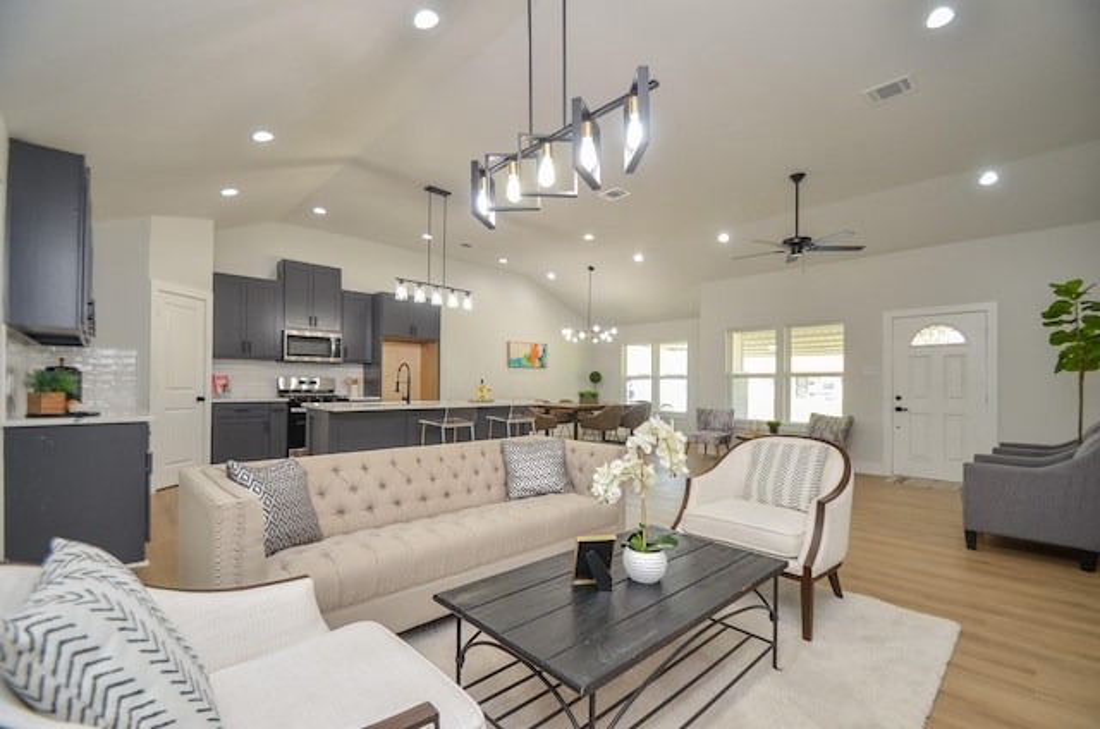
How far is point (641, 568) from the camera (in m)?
1.821
